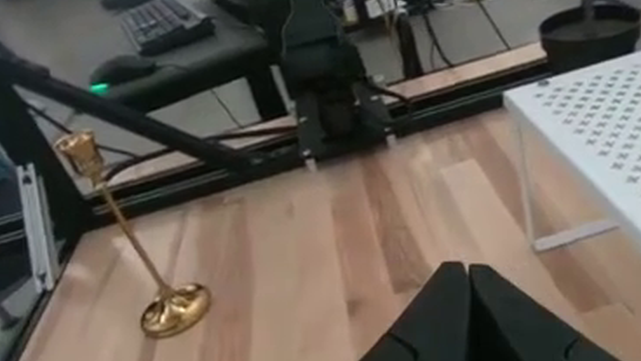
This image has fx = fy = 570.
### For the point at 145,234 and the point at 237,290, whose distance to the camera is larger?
the point at 145,234

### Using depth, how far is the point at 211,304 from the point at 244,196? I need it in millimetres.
198 mm

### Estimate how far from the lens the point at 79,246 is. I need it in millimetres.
753 mm

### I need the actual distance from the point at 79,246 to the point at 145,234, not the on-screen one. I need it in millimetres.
87 mm

